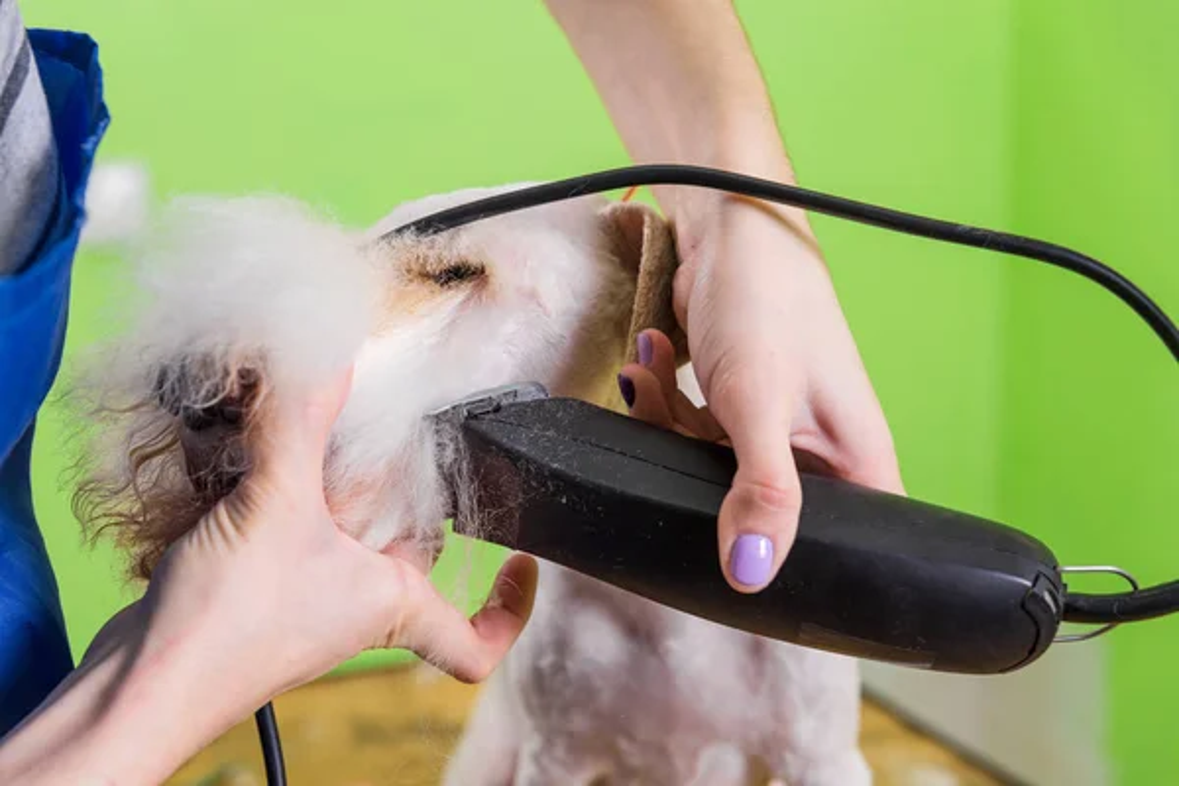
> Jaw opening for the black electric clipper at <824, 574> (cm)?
Best guess: 4.6 cm.
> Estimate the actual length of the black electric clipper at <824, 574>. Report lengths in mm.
That's around 180 mm.
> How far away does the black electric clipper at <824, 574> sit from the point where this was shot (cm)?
About 51.7 cm from the camera.
